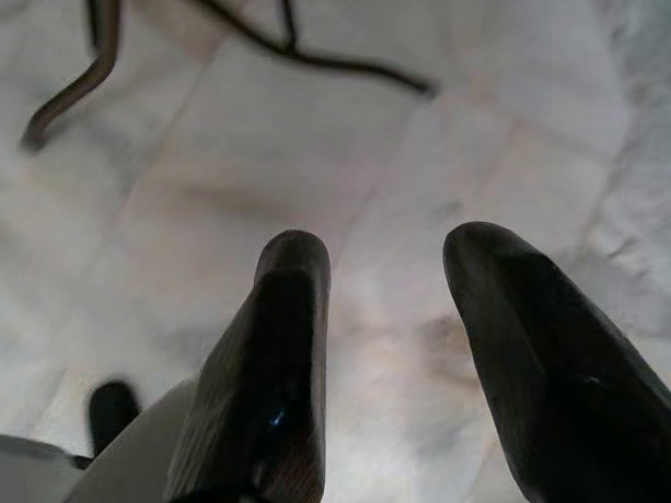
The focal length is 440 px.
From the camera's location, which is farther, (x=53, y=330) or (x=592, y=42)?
(x=592, y=42)

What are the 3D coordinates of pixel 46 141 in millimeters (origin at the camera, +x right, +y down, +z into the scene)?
(-444, -169, 682)

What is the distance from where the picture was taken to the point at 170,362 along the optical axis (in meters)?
0.630

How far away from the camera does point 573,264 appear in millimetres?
639

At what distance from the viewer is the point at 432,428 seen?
2.012ft

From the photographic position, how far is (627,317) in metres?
0.629

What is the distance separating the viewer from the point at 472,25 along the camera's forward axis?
794 millimetres

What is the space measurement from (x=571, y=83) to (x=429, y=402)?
59.7cm

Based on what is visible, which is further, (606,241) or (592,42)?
(592,42)

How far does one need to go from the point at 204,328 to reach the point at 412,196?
0.356 metres

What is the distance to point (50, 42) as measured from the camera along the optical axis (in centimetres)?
74.5

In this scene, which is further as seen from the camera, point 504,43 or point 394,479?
point 504,43

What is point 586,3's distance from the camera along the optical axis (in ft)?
2.678

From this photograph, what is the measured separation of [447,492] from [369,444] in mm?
122

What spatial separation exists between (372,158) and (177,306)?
14.12 inches

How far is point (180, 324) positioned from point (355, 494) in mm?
340

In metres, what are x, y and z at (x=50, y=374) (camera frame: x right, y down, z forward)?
(-0.405, 0.175, 0.637)

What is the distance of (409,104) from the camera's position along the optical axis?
696 millimetres

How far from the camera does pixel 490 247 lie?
83 millimetres

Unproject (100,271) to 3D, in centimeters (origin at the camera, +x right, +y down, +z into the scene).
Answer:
(-34.3, 2.9, 64.9)

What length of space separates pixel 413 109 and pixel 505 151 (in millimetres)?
158
